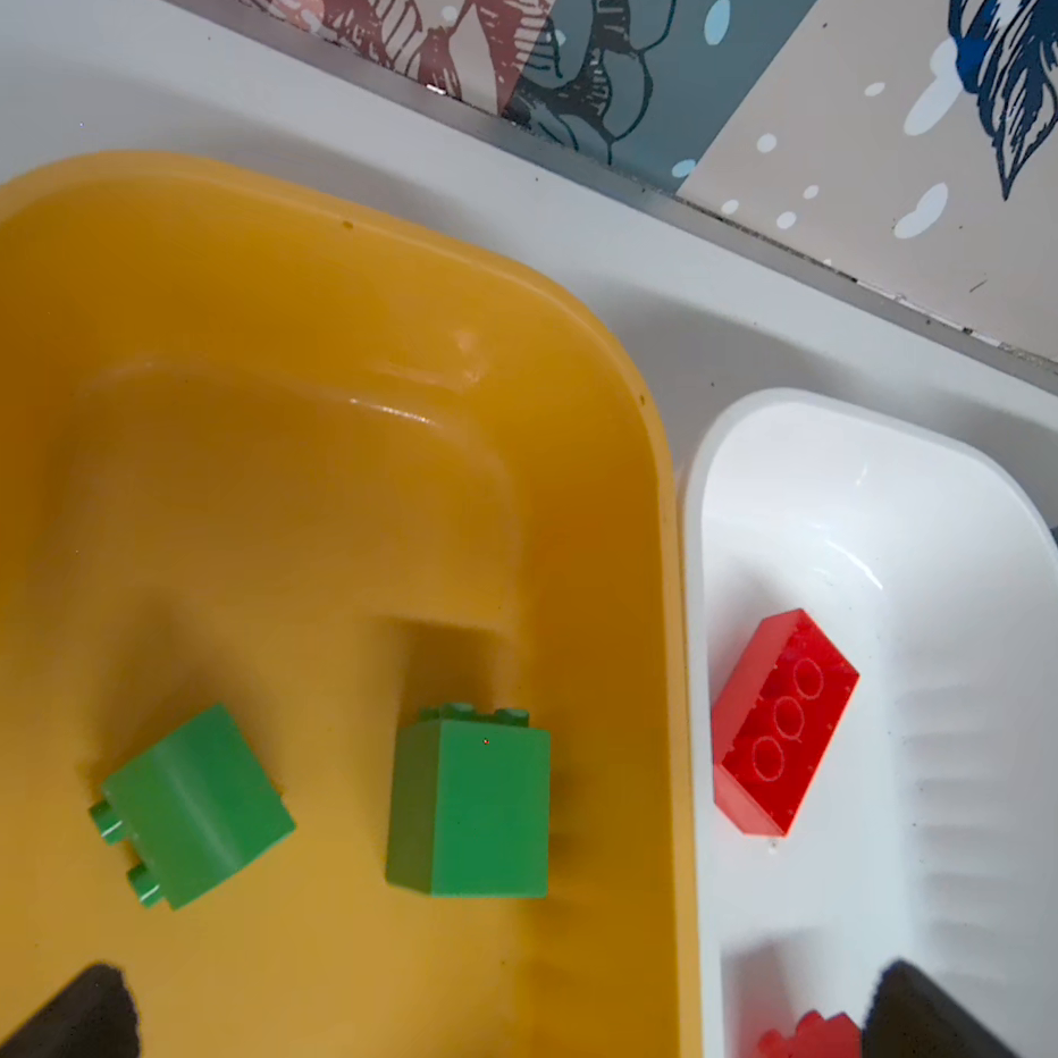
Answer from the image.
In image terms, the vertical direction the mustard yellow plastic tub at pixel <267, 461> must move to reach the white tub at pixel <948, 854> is down.
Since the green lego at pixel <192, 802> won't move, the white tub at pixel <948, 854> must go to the left in the image to meet it.
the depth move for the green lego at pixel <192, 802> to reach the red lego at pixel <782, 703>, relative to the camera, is farther
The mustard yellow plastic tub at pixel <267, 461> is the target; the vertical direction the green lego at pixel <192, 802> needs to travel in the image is up.
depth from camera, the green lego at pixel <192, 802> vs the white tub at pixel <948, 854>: closer
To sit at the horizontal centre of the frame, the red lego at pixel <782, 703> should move left.
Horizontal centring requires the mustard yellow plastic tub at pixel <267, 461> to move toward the right.
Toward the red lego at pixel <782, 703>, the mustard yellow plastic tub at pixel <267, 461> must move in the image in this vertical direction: down.
